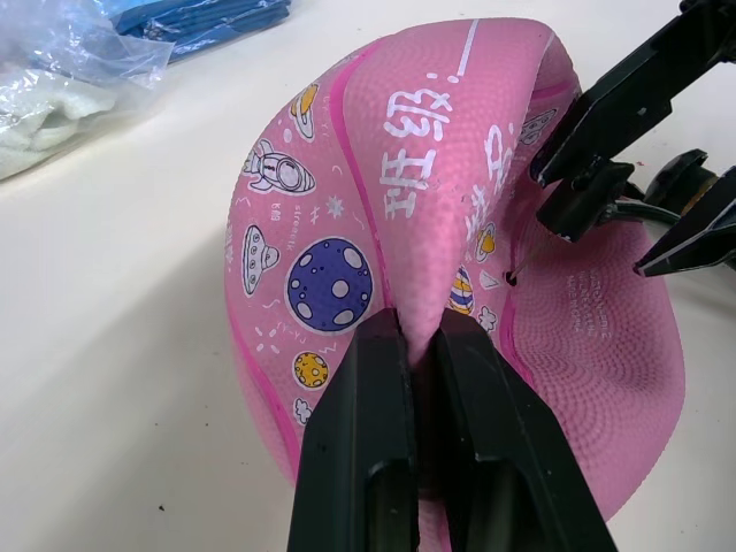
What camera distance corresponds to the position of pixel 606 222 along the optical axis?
17.3cm

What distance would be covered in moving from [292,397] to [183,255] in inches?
6.90

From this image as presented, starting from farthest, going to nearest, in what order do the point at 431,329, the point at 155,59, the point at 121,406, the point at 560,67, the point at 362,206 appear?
the point at 155,59 → the point at 121,406 → the point at 560,67 → the point at 362,206 → the point at 431,329

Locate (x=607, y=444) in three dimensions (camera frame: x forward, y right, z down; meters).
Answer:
(0.116, 0.062, 0.045)

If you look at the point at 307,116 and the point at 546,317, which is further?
the point at 546,317

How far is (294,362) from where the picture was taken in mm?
121

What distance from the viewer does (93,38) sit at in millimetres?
342

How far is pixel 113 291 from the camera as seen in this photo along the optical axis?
249 mm

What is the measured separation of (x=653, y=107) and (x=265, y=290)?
0.141m

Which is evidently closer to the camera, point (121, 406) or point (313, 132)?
point (313, 132)

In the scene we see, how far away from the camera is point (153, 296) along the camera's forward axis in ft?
0.809

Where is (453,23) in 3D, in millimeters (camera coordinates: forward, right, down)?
(112, 21, -63)

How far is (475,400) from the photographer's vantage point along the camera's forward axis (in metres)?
0.064

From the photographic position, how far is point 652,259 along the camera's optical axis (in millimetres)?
124

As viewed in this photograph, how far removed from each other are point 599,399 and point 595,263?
6.5 cm

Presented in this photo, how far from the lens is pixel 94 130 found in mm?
329

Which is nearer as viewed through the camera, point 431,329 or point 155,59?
point 431,329

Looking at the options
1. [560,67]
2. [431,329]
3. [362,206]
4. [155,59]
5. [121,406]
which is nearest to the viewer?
[431,329]

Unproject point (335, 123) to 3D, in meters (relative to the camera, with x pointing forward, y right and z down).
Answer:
(0.104, -0.008, -0.034)

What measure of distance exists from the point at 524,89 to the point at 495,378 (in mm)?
71

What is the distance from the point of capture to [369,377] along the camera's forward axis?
6.8cm

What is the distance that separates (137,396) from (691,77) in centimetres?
25.5

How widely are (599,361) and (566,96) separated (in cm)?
9.1
